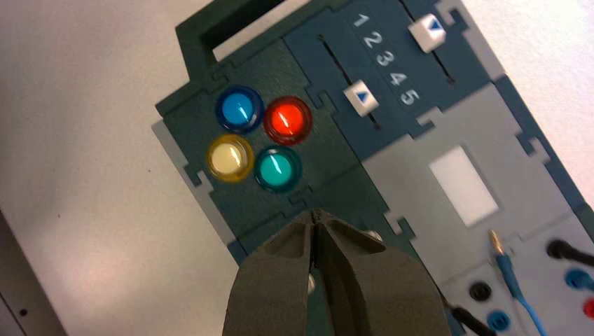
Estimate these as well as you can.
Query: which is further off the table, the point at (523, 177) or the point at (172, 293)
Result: Of the point at (523, 177) and the point at (172, 293), the point at (523, 177) is higher.
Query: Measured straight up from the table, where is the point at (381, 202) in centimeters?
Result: Relative to the table, the height of the point at (381, 202) is 8.1 cm.
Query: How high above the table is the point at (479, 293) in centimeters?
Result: The point at (479, 293) is 8.1 cm above the table.
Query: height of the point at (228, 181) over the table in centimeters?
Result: Measured up from the table, the point at (228, 181) is at 8.4 cm.
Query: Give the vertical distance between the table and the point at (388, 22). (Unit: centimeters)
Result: The point at (388, 22) is 8.1 cm above the table.
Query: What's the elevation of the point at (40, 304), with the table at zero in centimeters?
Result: The point at (40, 304) is 0.0 cm above the table.
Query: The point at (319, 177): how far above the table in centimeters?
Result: The point at (319, 177) is 8.2 cm above the table.
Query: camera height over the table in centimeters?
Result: The camera is 28.4 cm above the table.
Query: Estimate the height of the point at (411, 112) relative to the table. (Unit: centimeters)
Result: Relative to the table, the height of the point at (411, 112) is 8.0 cm.
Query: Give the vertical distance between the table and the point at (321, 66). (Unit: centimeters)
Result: Measured up from the table, the point at (321, 66) is at 8.2 cm.
